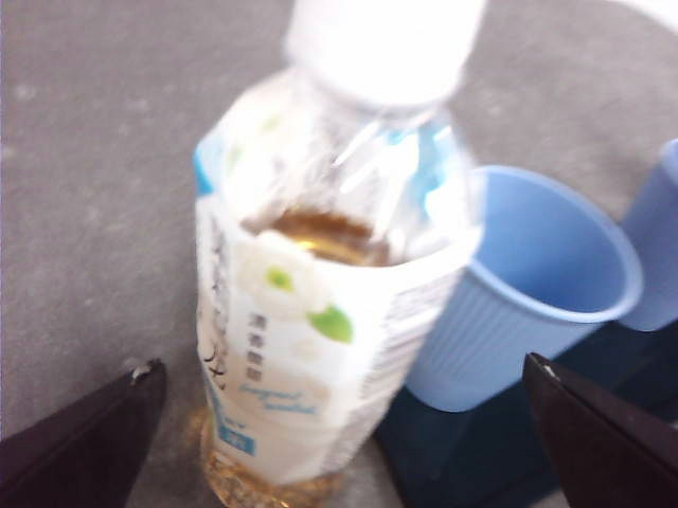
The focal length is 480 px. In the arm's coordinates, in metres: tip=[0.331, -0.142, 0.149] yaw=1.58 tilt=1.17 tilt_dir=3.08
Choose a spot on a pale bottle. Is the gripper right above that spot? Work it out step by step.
Pale bottle: at (319, 350)
Where the gripper would land: (350, 369)
Error right in the image ≈ -0.010 m
Error up in the image ≈ -0.006 m, after correcting for the viewing angle (in raw pixels, the point is above the landing spot)
Image right, in the arm's axes = (cos(yaw), sin(yaw)) = (cos(1.58), sin(1.58)) = (-0.009, 1.000)
Image up, in the arm's axes = (-sin(yaw), cos(yaw)) = (-1.000, -0.009)
Move = error right * image right + error up * image up = -0.010 * (-0.009, 1.000) + (-0.006) * (-1.000, -0.009) = (0.006, -0.010) m
New position = tip + move = (0.331, -0.142) + (0.006, -0.010) = (0.337, -0.152) m
Length of the move = sqrt(0.006^2 + (-0.010)^2) = 0.012 m
Lined up (within 0.02 m)? 0.012 < 0.02, so yes
